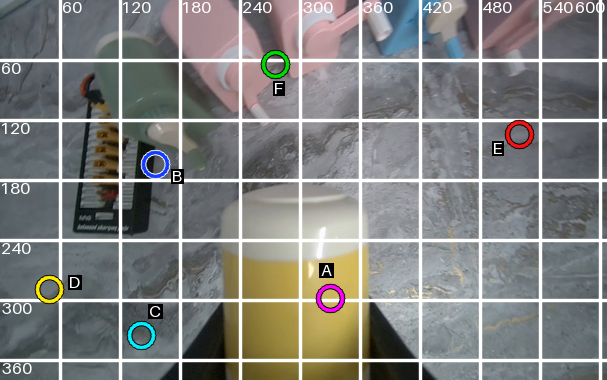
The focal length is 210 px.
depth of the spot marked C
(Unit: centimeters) 21.7
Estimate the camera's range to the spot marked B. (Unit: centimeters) 23.5
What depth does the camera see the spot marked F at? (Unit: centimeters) 23.4
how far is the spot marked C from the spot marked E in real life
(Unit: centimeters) 41.9
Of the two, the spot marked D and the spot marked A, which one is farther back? spot marked D
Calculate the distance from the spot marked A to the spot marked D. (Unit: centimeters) 33.7
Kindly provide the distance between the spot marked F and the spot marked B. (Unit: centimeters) 16.8
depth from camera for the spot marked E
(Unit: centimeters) 20.4
